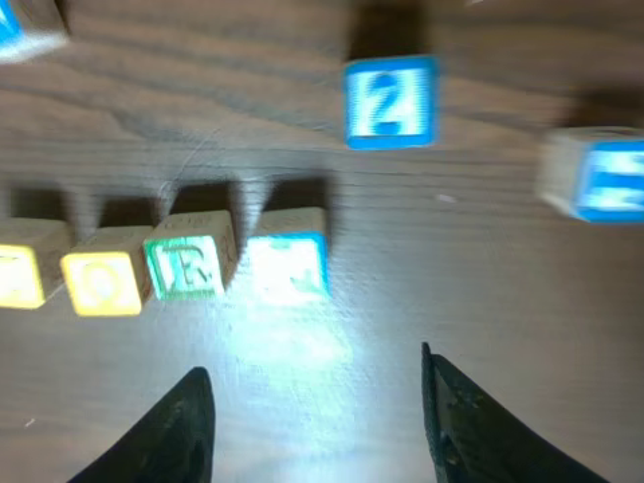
From the lens, the spot at (97, 223) is about 20 centimeters away.
Out of the spot at (262, 318) and the spot at (191, 30), the one further from the camera is the spot at (262, 318).
The spot at (69, 83) appears at a camera distance of 18 centimeters.
In this image, the depth of the spot at (124, 99) is roughly 18 centimeters.
